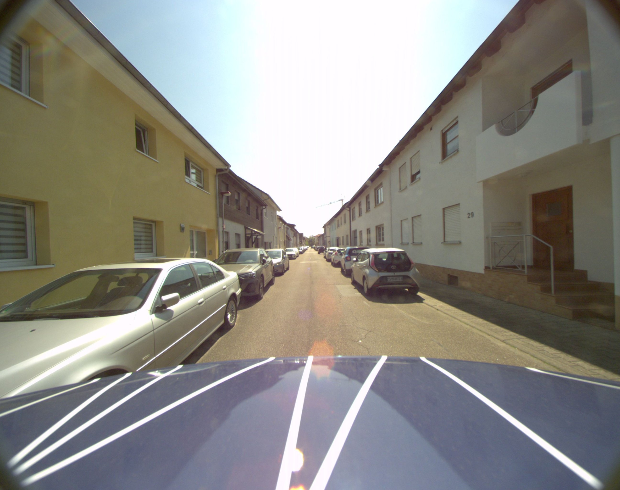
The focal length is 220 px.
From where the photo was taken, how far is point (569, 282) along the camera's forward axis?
4807 mm

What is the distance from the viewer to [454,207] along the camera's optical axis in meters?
7.27

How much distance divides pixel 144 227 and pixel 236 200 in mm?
8377

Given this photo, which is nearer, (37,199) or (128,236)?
(37,199)

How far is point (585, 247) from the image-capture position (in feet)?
15.6

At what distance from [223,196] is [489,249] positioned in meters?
10.9

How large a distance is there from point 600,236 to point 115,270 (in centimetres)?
1077

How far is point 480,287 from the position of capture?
6.27 m

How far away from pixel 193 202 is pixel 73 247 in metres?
4.82

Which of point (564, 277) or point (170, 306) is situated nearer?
point (170, 306)

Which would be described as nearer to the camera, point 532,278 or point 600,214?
point 600,214

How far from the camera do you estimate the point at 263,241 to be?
22.0m

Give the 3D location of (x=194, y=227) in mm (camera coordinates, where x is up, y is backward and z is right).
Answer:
(802, -8822, -4713)

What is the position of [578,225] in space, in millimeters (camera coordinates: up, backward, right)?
(489, -4871, 5972)

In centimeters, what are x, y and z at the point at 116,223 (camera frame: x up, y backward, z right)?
(58, -531, -474)

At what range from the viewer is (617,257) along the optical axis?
341 cm

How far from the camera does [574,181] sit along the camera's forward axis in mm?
4916

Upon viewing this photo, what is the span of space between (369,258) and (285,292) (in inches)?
131

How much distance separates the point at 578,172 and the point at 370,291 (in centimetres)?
539

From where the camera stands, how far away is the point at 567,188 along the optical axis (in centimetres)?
506

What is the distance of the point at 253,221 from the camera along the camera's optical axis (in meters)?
18.3

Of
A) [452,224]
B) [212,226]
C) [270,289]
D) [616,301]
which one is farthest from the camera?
[212,226]

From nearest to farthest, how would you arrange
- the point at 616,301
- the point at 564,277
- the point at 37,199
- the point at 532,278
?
the point at 616,301 < the point at 37,199 < the point at 564,277 < the point at 532,278
